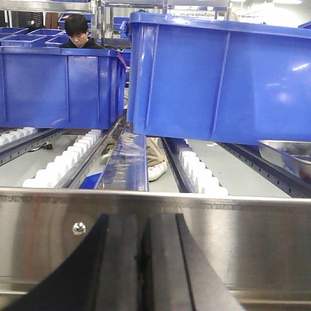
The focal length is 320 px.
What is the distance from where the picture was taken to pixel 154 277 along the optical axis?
0.076 meters

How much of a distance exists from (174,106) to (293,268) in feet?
1.007

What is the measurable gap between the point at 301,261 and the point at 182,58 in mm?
317

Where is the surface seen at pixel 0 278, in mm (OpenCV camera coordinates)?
(-105, 83, 216)

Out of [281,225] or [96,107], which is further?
[96,107]

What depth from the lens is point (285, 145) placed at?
1.527 ft

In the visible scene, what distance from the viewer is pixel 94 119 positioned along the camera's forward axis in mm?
732

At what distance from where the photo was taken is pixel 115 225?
96mm

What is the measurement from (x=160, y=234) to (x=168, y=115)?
407mm

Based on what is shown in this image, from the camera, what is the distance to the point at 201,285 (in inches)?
2.92

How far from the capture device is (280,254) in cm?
22.2

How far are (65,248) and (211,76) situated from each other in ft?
1.128

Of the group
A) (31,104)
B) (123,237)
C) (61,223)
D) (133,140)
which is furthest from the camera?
(31,104)

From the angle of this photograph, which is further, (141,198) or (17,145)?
(17,145)

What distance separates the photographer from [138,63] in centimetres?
45.8

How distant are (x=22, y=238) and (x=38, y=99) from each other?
0.546m

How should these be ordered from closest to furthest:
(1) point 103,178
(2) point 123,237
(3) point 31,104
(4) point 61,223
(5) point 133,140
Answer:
(2) point 123,237 → (4) point 61,223 → (1) point 103,178 → (5) point 133,140 → (3) point 31,104

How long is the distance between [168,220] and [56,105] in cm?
66.0

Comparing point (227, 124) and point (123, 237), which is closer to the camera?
point (123, 237)

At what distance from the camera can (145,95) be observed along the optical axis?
18.77 inches

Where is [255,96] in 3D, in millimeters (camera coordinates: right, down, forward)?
(150, -89, 489)

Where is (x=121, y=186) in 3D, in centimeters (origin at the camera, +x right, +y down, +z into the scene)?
(-2.9, 2.8, 28.2)

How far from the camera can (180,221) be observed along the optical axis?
102mm
